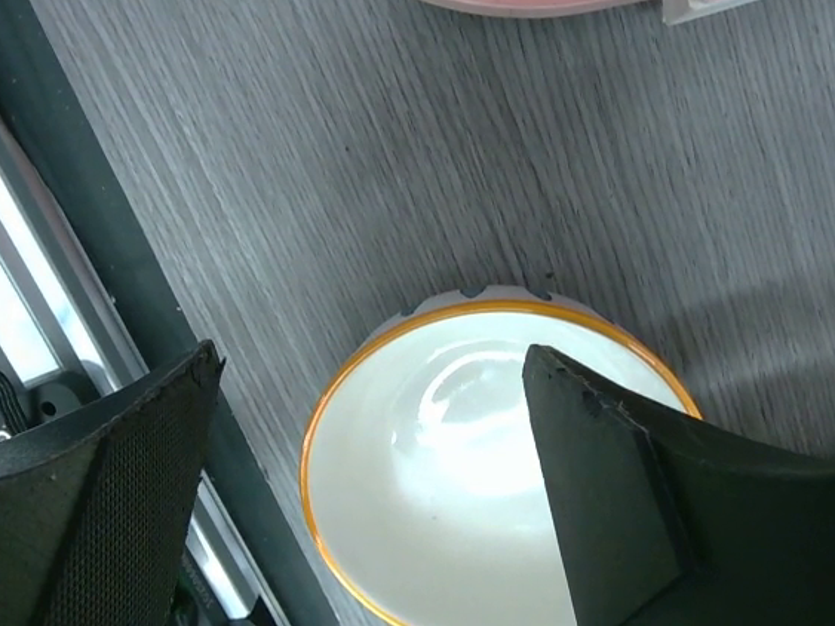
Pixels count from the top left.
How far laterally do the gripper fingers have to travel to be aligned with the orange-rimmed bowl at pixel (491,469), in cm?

Approximately 3.9 cm to the right.

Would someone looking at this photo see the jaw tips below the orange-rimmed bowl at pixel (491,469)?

No.

